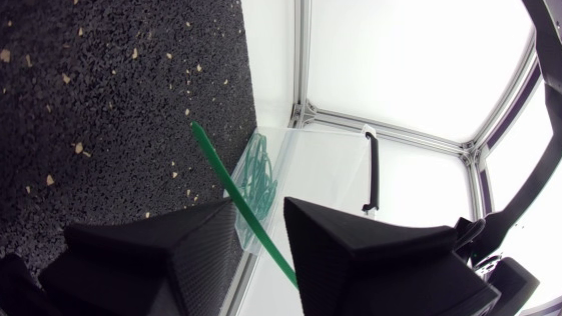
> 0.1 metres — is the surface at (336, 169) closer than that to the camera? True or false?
false
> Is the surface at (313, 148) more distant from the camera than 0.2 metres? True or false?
true
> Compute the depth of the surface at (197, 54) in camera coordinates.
0.152 metres
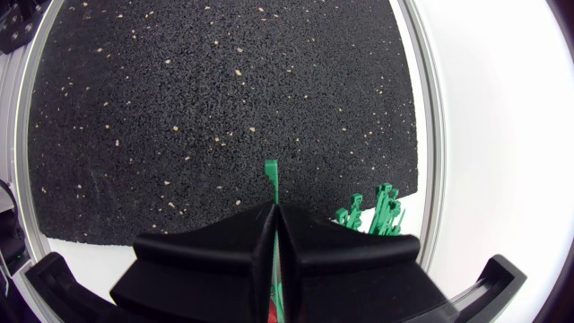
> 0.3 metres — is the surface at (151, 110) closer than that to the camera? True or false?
true
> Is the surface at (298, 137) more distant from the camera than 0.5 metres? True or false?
false
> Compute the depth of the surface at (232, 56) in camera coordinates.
0.187 metres
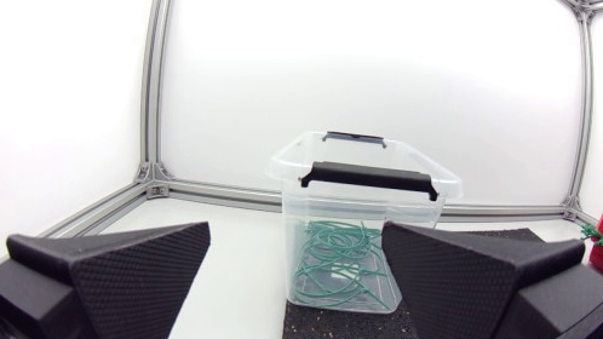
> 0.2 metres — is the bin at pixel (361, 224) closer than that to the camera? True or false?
false
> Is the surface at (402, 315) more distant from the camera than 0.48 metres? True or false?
false
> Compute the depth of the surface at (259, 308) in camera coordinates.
0.307 metres
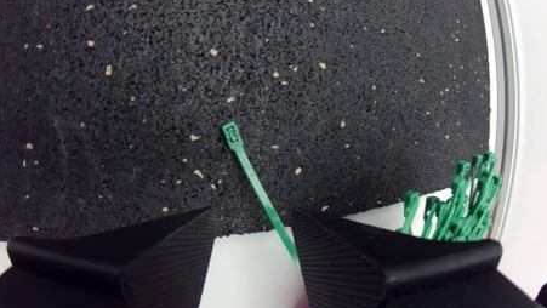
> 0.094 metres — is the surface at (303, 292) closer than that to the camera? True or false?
false
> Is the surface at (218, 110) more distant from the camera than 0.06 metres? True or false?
true
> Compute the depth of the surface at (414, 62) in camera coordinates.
0.217 metres
